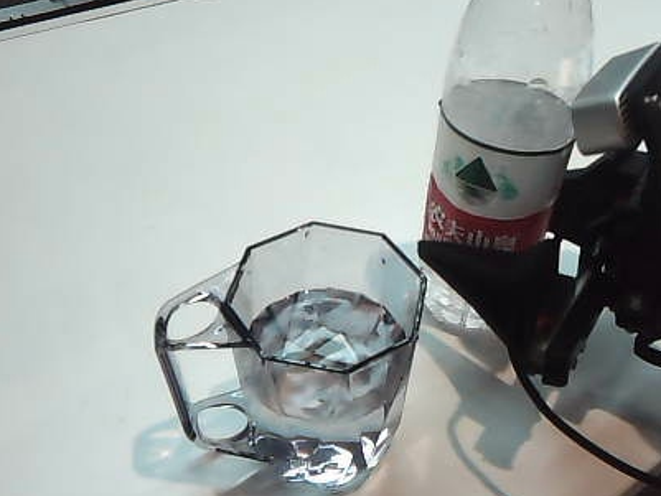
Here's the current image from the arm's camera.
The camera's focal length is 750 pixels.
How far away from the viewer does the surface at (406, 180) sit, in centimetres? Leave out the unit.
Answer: 50.8
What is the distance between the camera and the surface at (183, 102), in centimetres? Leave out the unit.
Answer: 56.4
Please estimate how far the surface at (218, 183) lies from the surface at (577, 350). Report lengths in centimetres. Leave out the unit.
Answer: 26.9
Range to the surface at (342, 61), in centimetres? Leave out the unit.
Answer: 61.5
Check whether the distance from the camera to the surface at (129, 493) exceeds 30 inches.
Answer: no
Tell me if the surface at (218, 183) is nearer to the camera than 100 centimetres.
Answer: yes
